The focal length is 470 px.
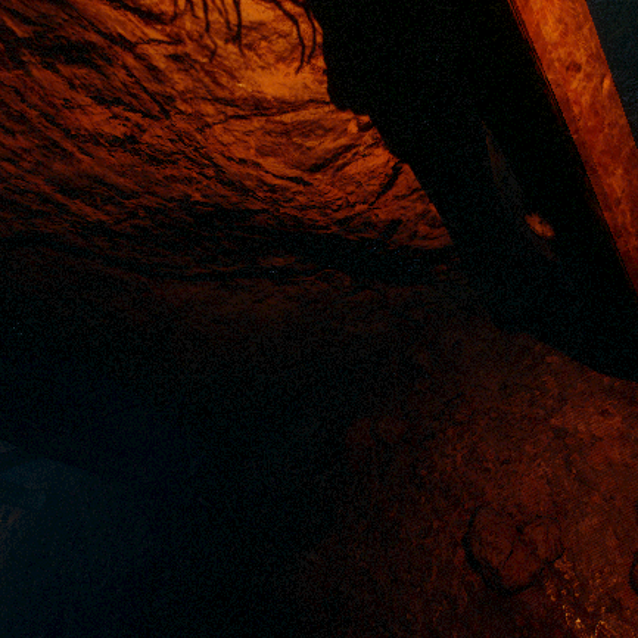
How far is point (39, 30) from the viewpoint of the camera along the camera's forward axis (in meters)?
2.13

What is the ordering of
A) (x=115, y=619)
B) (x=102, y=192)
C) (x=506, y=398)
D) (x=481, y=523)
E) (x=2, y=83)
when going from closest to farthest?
(x=2, y=83), (x=481, y=523), (x=102, y=192), (x=506, y=398), (x=115, y=619)

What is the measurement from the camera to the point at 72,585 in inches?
222

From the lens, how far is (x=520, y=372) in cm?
332

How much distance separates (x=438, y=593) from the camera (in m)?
2.83

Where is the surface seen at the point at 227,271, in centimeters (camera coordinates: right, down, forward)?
(-64, -36, 360)

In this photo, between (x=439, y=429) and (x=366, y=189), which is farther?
(x=439, y=429)

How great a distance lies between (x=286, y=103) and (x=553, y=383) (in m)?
2.48

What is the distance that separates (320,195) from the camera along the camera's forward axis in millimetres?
2551

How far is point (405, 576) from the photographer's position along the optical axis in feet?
9.83

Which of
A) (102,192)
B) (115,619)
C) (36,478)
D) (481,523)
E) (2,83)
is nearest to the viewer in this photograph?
(2,83)

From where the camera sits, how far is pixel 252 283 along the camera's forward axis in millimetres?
3708

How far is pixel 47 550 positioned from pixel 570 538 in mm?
6254

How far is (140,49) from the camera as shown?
203 cm

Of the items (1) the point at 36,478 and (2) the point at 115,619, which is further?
(1) the point at 36,478

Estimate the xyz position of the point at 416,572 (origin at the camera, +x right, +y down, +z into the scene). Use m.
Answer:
(0.63, 1.56, 2.96)

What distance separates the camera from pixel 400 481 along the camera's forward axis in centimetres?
334

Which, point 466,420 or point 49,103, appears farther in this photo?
point 466,420

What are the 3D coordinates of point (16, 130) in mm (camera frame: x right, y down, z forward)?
(-1518, -977, 2588)

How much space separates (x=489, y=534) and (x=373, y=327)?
194cm

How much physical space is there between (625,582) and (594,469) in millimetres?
565

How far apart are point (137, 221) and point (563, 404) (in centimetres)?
296

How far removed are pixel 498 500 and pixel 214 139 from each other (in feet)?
8.54
